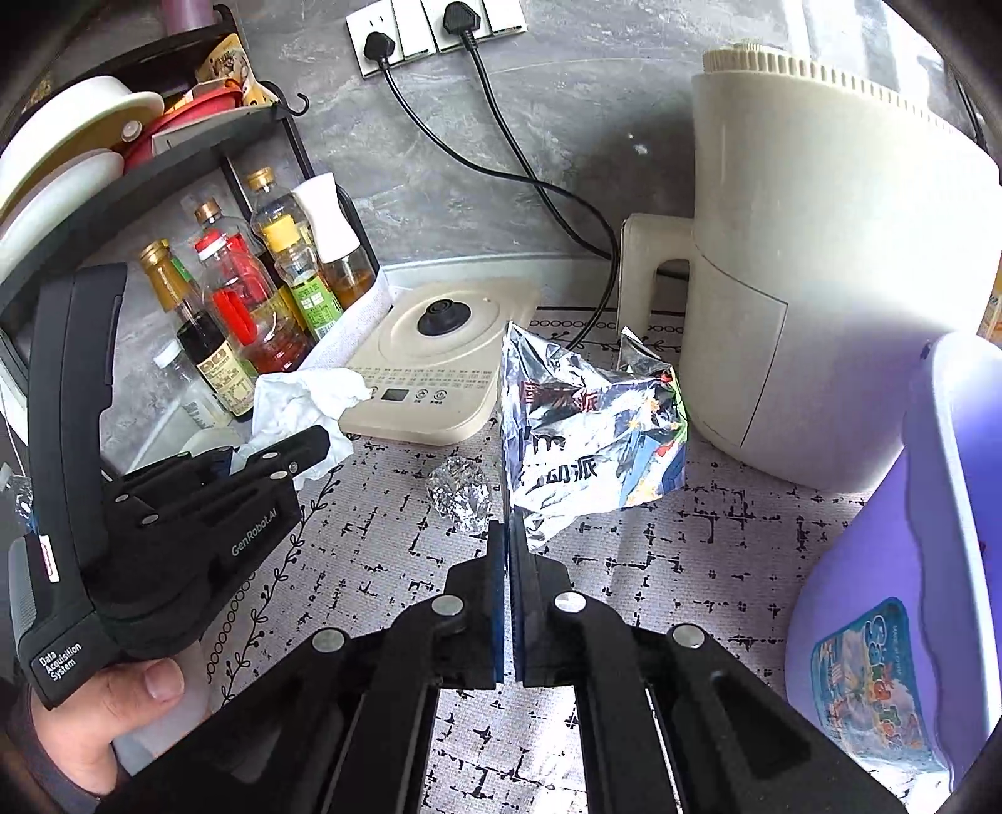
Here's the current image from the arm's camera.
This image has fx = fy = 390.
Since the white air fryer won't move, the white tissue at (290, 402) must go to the right in the image to meet it.
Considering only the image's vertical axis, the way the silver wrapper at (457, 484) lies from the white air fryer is down.
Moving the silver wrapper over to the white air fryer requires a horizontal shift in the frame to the right.
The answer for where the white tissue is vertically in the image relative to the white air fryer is down.
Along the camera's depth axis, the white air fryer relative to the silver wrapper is closer.
